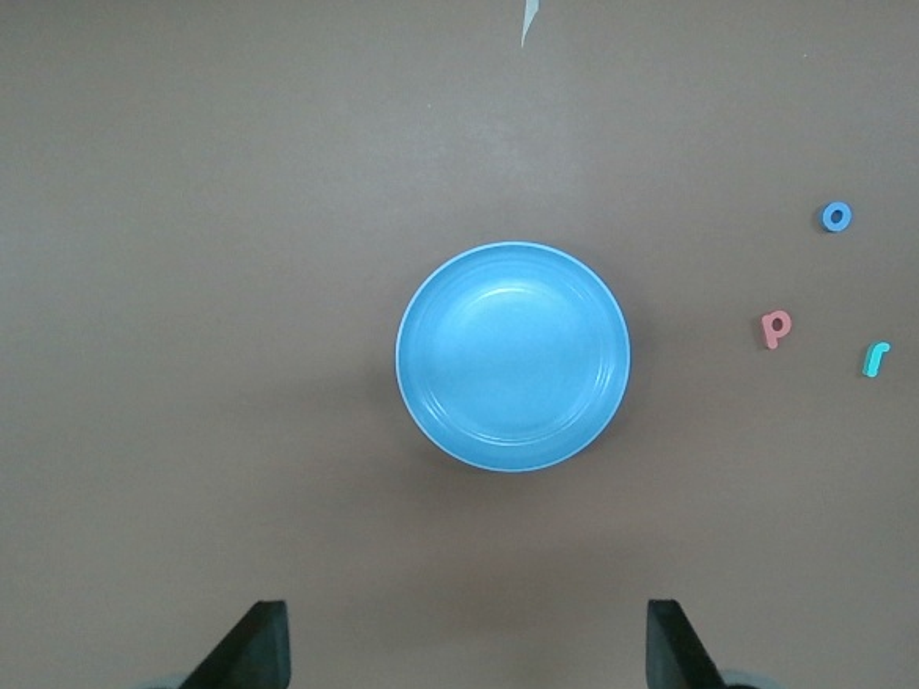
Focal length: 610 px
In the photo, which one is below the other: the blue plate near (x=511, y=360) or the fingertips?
the fingertips

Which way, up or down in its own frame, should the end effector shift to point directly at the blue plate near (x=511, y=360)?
up

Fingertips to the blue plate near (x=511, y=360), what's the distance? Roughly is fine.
about 15 inches

